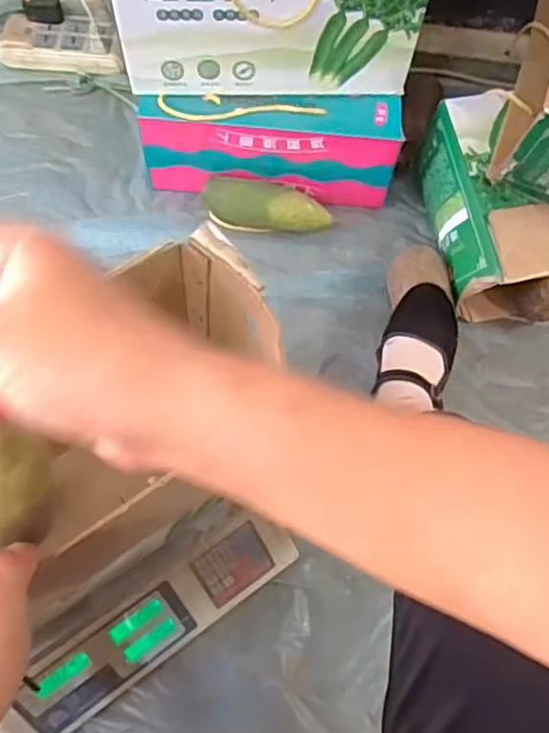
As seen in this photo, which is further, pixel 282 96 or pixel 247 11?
pixel 282 96

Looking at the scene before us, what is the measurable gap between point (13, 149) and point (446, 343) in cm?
69.1

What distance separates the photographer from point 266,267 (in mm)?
873

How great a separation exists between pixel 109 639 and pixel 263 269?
19.53 inches

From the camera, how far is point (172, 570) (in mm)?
639

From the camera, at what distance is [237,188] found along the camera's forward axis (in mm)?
850

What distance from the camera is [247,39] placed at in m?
0.734

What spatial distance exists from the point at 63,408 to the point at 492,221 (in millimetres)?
684

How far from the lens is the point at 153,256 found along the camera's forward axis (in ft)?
1.460

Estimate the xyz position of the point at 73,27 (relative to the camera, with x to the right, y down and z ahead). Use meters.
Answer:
(-0.315, -0.531, 0.984)

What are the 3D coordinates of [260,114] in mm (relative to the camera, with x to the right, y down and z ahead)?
(-18, -317, 786)

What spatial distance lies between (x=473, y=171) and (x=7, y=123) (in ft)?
2.254

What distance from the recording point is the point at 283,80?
2.569 ft

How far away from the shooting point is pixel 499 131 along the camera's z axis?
31.46 inches

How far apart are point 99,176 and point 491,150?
54.8cm

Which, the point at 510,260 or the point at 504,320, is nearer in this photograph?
the point at 510,260

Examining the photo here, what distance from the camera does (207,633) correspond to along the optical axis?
2.244 feet

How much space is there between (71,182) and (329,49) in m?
0.412

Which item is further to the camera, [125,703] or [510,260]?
[510,260]

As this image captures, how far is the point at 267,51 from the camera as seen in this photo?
75.4cm

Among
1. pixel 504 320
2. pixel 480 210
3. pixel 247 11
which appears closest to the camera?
pixel 247 11

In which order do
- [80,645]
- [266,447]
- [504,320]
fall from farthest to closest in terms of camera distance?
[504,320], [80,645], [266,447]

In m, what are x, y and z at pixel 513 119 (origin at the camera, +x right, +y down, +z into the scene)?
(0.308, -0.318, 0.804)
